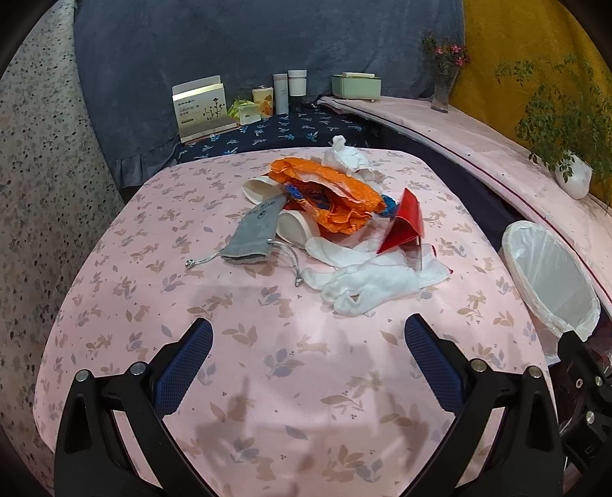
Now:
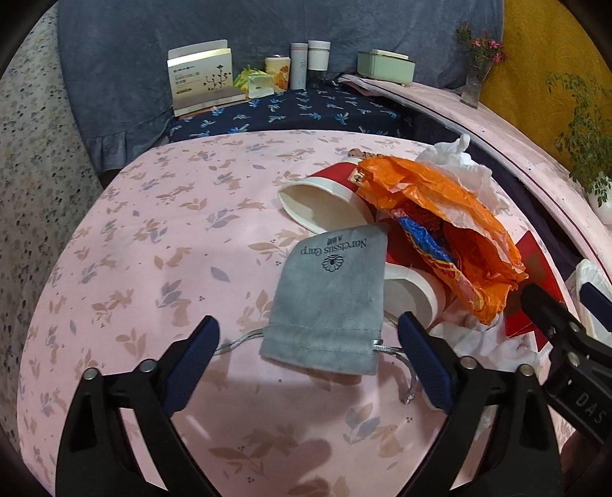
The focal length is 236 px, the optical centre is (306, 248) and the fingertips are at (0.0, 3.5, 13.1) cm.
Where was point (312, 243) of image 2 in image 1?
[254, 208]
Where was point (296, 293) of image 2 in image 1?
[243, 230]
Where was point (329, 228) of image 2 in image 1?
[264, 200]
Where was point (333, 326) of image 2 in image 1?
[253, 237]
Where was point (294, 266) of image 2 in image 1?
[245, 220]
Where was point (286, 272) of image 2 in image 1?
[241, 224]
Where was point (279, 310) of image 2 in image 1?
[233, 238]
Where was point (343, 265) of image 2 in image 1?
[265, 214]
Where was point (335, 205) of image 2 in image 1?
[270, 189]
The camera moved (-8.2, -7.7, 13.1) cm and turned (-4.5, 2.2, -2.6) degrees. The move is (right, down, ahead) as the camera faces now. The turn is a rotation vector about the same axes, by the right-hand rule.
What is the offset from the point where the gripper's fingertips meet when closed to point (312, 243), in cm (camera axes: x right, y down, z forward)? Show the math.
Same point in image 1: (254, 208)
Lens distortion: small
With the camera's turn undone = (254, 208) rotated by (4.5, -2.2, 2.6) degrees = (246, 186)
Parallax in x = 246 − 312 = -66 px
Pixels from centre = 246 − 306 = -60 px
Depth = (focal length × move right − pixels from centre × move ahead) / parallax = (236 × (-8.2) − (-60) × 13.1) / (-66) = (-1935.2 − (-786)) / (-66) = -1149.2 / (-66) = 17.4 cm
Right of the camera = (x − centre x) × depth / focal length = (312 − 306) × 17.4 / 236 = 0.4 cm
Down from the camera = (y − centre y) × depth / focal length = (243 − 248) × 17.4 / 236 = -0.4 cm
Offset = (right, down, depth) − fingertips = (0.4, -0.4, 17.4) − (0.0, 3.5, 13.1) = (0.4, -3.9, 4.3) cm
If I closed now, would that point be between the fingertips? no
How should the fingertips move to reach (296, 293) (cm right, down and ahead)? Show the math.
Same point in image 1: (243, 230)
Lens distortion: small
With the camera's turn undone = (243, 230) rotated by (4.5, -2.2, 2.6) degrees = (234, 208)
Parallax in y = 208 − 293 = -85 px
Pixels from centre = 208 − 248 = -40 px
Depth = (focal length × move down − pixels from centre × move ahead) / parallax = (236 × (-7.7) − (-40) × 13.1) / (-85) = (-1817.2 − (-524)) / (-85) = -1293.2 / (-85) = 15.2 cm
Right of the camera = (x − centre x) × depth / focal length = (296 − 306) × 15.2 / 236 = -0.6 cm
Down from the camera = (y − centre y) × depth / focal length = (293 − 248) × 15.2 / 236 = 2.9 cm
Offset = (right, down, depth) − fingertips = (-0.6, 2.9, 15.2) − (0.0, 3.5, 13.1) = (-0.6, -0.6, 2.1) cm
If I closed now, would that point be between the fingertips? no
